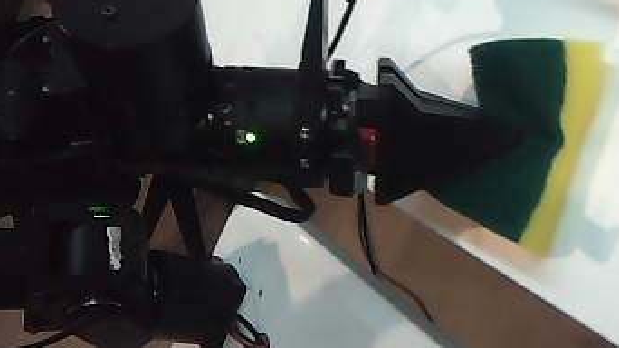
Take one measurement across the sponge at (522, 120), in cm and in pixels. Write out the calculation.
Real span ≈ 10.0 cm
Edges: (493, 229), (545, 38)
Span in pixels = sqrt((545 - 493)^2 + (229 - 38)^2) = 198 px
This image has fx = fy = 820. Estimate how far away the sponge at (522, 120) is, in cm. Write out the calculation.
Depth = focal length * real span / span in pixels = 820 * 10.0 / 198 = 41.4 cm
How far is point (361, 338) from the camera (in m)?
0.489
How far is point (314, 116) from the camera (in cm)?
38.2
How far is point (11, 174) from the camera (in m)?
0.384
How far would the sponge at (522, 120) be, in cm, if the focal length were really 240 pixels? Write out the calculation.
Depth = focal length * real span / span in pixels = 240 * 10.0 / 198 = 12.1 cm
